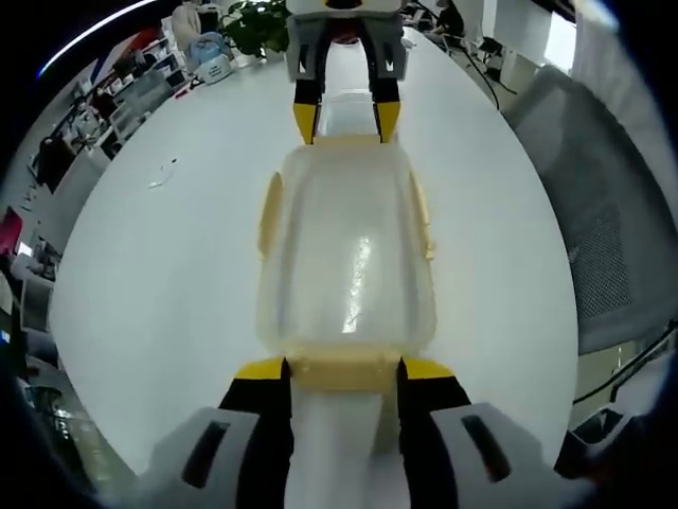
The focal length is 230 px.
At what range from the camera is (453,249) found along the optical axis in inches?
7.05

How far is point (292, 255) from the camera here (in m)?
0.150

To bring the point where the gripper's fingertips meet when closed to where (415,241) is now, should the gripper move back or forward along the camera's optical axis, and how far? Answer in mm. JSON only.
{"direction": "forward", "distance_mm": 27}

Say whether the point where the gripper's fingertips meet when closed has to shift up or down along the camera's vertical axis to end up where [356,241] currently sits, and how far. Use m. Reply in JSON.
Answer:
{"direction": "up", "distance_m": 0.059}

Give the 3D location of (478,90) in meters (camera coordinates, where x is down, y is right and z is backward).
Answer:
(-0.372, 0.305, -0.338)

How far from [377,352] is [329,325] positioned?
0.034 m

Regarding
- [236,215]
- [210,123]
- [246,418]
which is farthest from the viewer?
[210,123]

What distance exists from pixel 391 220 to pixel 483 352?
0.420 ft

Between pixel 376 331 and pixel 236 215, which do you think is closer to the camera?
pixel 376 331

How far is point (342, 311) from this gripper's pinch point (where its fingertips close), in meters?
0.018

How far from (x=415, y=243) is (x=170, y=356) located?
9.61 inches

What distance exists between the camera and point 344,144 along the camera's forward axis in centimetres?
19.0

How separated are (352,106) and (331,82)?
13.6 cm

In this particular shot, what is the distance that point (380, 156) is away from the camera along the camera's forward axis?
0.187 m

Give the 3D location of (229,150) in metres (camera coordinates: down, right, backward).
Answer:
(-0.152, -0.167, -0.272)

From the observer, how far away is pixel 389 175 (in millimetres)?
177

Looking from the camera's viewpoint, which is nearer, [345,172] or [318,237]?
[318,237]

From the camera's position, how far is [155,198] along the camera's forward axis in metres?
0.252

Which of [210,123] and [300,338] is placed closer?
[300,338]

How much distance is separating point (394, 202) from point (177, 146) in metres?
0.435

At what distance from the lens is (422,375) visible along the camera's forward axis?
84mm

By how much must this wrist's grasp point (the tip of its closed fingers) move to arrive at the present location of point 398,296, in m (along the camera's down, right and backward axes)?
(-0.024, 0.037, -0.011)

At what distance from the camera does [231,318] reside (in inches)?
6.58

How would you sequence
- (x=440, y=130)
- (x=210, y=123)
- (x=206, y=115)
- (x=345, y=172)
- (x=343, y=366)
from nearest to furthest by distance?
(x=343, y=366)
(x=345, y=172)
(x=440, y=130)
(x=210, y=123)
(x=206, y=115)

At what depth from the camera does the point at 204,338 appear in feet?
0.526

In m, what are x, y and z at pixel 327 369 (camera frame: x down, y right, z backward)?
(0.061, -0.009, -0.108)

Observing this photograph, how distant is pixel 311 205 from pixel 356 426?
16.9cm
